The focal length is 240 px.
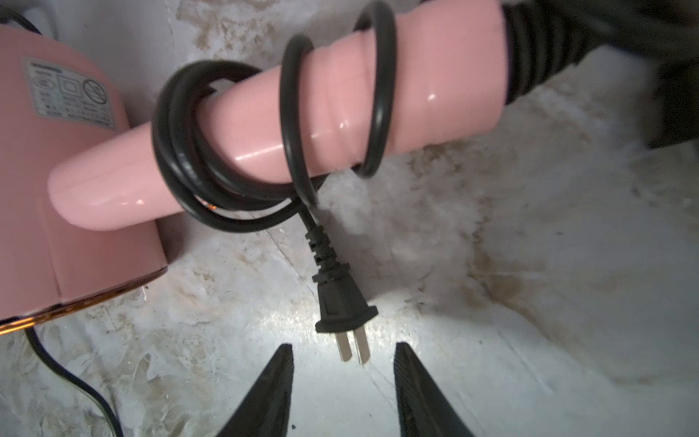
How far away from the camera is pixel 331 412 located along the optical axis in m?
0.135

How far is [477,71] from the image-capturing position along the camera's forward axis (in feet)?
0.184

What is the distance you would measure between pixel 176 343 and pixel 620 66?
255 millimetres

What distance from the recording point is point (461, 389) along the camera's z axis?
4.40 inches

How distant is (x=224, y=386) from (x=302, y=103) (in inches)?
6.81

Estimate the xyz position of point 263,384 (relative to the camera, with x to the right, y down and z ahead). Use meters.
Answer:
(-0.024, 0.046, 0.073)

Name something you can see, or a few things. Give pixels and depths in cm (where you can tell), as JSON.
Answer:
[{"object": "grey sticker", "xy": [70, 93], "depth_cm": 11.1}, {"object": "table", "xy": [529, 302], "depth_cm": 9.9}, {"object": "plug", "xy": [340, 298], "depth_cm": 10.4}, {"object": "dryer", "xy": [75, 170], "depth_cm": 9.6}, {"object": "cord", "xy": [181, 162]}]

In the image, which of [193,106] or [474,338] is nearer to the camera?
[193,106]

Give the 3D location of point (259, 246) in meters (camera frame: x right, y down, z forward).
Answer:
(-0.046, 0.015, 0.135)

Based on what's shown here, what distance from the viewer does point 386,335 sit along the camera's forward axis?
0.119m

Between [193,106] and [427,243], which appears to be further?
[427,243]

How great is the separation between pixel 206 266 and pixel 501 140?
0.535 feet

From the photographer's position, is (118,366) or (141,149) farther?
(118,366)

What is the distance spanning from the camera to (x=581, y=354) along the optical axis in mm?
96

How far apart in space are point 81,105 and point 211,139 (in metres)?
0.098

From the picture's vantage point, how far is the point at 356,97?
0.061 m

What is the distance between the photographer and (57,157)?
0.103m

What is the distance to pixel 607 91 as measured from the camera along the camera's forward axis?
0.083 metres
